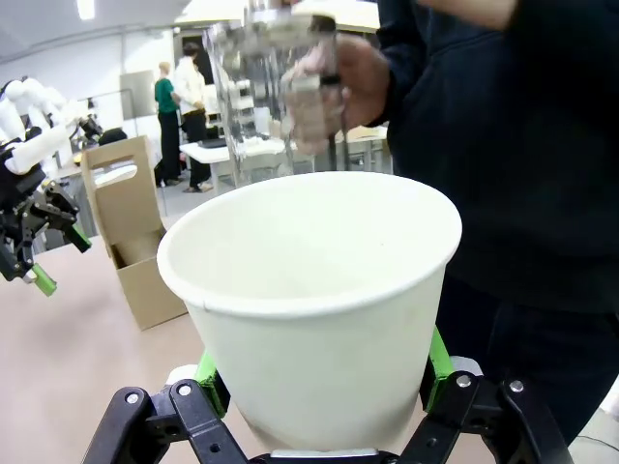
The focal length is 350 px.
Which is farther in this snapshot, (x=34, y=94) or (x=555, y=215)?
(x=34, y=94)

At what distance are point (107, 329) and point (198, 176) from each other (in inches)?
146.93

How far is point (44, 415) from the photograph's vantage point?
26.3 centimetres

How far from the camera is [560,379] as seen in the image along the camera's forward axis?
0.27 metres

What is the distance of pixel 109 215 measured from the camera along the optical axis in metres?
0.42

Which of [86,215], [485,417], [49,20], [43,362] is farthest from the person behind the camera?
[49,20]

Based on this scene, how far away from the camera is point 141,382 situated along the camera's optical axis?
1.065 feet

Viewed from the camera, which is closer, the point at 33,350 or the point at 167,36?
the point at 33,350

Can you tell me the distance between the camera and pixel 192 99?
12.226 feet

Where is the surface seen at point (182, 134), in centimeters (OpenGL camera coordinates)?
(-162.6, 132.9, -420.7)

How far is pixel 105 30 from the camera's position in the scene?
14.670ft

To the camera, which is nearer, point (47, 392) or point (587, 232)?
point (587, 232)

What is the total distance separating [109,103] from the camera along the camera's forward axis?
16.461ft

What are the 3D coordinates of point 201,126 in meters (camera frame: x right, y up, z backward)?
(-1.269, 1.326, -3.905)

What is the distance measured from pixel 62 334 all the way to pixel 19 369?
87 millimetres

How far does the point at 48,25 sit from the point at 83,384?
5.75 m

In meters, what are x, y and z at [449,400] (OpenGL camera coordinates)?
(0.038, -0.044, -0.085)

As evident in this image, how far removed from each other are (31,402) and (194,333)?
227 mm

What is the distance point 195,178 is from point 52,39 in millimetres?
3666

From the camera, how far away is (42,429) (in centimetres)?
24.5

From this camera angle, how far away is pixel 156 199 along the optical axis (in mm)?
467

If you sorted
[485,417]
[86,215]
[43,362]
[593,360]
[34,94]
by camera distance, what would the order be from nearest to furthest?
1. [485,417]
2. [593,360]
3. [43,362]
4. [34,94]
5. [86,215]

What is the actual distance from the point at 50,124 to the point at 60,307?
1.80 m
